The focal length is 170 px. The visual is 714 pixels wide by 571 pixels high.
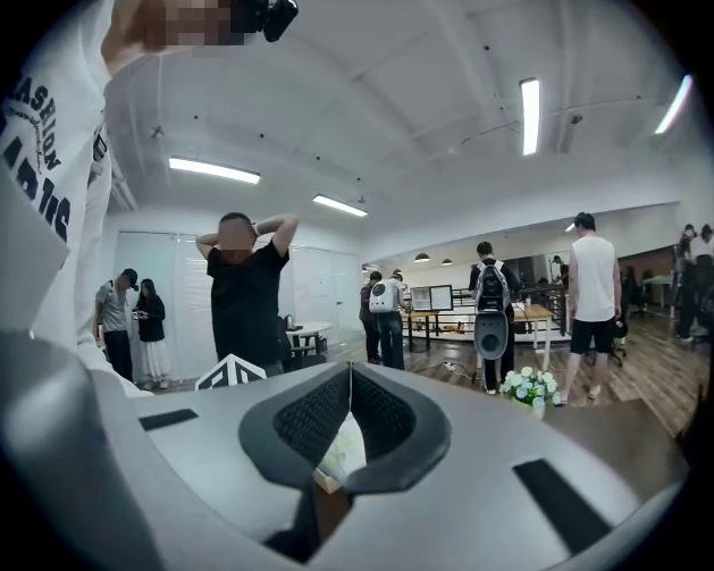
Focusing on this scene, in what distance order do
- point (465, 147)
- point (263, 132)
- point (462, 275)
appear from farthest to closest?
point (462, 275) > point (465, 147) > point (263, 132)

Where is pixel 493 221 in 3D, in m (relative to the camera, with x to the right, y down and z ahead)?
(2.740, -1.257, 2.814)

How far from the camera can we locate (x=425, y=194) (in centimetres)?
375.8

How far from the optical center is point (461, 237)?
328.5 cm

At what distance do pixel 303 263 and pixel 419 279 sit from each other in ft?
18.79

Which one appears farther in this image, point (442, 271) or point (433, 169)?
point (442, 271)

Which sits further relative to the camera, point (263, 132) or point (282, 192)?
point (282, 192)

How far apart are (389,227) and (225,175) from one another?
389.3 cm

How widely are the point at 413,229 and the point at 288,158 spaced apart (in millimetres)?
3188

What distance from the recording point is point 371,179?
3591mm

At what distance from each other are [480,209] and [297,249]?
413.6 cm

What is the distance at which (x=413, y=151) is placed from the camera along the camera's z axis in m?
2.75

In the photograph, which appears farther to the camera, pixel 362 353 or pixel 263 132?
pixel 362 353

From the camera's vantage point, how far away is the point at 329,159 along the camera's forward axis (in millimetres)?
2874

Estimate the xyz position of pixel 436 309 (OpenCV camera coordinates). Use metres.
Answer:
(1.432, 0.434, 2.938)

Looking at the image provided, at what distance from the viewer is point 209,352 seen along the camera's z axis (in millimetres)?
2361

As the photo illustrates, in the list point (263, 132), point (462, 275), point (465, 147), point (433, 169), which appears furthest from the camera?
point (462, 275)

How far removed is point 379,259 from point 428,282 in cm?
396.3

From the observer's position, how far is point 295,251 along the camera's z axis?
382.7 centimetres

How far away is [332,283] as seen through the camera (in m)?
4.45

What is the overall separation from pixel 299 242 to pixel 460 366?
4048 millimetres

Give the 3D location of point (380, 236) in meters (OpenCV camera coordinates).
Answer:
(0.682, -1.391, 4.763)

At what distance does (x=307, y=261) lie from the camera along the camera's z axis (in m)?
4.01
